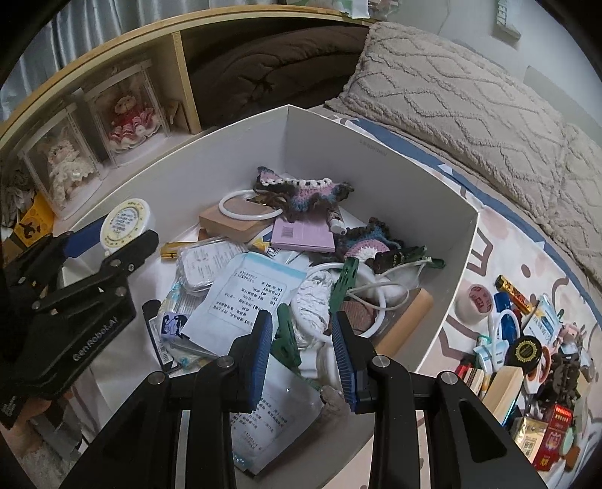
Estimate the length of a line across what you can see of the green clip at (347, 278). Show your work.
Real span ≈ 5.7 cm
Opposite edges: (332, 314), (356, 258)
Span in pixels = √((356 - 332)² + (314 - 258)²) = 61 px
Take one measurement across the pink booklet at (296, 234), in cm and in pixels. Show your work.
Real span ≈ 6.5 cm
Opposite edges: (272, 234), (332, 234)
Span in pixels = 332 - 272 = 60 px
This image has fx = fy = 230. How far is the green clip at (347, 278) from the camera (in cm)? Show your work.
Depth = focal length · real span / span in pixels = 230 · 5.7 / 61 = 21.5 cm
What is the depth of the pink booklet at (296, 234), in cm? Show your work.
Depth = focal length · real span / span in pixels = 230 · 6.5 / 60 = 24.9 cm
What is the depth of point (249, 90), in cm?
35.7
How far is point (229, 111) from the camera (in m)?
0.372
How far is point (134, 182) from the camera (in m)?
0.167
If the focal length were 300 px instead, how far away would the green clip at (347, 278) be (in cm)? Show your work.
Depth = focal length · real span / span in pixels = 300 · 5.7 / 61 = 28.0 cm
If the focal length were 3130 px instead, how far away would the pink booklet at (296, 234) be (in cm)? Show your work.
Depth = focal length · real span / span in pixels = 3130 · 6.5 / 60 = 339.1 cm
